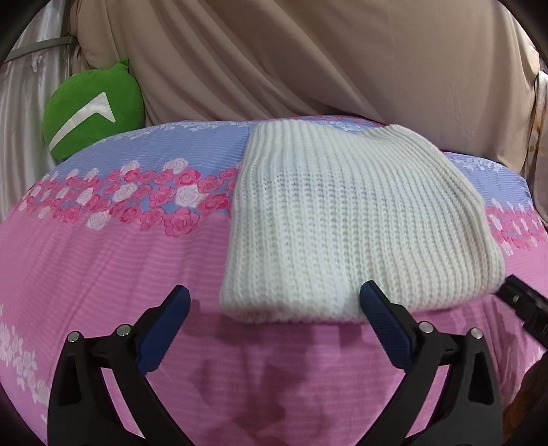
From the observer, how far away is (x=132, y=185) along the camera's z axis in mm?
236

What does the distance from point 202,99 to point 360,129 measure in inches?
14.85

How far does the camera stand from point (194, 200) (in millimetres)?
214

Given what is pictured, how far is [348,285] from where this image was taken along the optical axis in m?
0.11

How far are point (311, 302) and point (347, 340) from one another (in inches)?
1.89

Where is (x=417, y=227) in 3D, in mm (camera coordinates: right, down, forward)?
(101, 4, 123)

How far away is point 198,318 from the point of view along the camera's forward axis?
0.413 ft

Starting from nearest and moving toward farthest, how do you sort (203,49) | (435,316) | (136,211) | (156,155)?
(435,316)
(136,211)
(156,155)
(203,49)

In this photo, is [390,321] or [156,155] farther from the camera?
[156,155]

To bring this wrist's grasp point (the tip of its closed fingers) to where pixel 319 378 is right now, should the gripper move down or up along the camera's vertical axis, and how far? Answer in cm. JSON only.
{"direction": "down", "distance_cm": 5.7}

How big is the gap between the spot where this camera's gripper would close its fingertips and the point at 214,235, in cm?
7.5

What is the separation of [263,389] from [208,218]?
0.15 m

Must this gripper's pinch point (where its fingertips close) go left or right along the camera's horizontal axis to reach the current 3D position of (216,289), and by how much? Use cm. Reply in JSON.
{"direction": "left", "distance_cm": 4.1}

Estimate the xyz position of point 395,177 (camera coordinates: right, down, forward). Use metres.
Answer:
(0.100, -0.037, 0.149)

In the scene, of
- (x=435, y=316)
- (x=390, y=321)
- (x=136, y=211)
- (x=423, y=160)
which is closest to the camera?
(x=390, y=321)

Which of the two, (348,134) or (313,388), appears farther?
(348,134)

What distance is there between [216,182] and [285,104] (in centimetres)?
33.1

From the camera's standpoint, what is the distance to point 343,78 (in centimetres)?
34.8

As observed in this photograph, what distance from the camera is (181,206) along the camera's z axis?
8.22 inches

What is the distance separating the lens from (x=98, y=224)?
18.6 centimetres

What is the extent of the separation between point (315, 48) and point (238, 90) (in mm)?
206

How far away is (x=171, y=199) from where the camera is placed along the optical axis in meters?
0.22

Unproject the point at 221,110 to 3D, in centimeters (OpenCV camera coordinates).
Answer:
(-13.0, -28.4, 46.7)

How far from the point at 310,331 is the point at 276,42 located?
47.2 cm

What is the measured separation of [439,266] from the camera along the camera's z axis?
10.4cm

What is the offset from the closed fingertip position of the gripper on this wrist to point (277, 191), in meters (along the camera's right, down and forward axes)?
(0.003, -0.055, 0.003)

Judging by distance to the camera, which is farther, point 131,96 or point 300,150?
point 131,96
